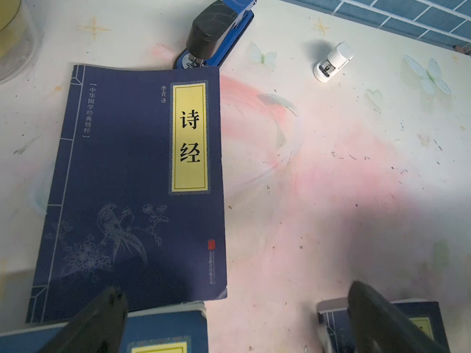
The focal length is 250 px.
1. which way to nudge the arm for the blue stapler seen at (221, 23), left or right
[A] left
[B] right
A
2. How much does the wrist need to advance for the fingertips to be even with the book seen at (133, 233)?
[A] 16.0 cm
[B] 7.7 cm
B
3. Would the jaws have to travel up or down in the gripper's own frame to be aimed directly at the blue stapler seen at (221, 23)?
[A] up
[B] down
A
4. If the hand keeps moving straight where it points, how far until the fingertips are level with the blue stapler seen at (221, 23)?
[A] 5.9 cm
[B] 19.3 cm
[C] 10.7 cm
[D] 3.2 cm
B
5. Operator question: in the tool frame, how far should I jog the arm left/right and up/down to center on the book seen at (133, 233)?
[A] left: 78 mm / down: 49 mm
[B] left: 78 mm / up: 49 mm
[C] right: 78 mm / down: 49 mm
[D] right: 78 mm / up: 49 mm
A
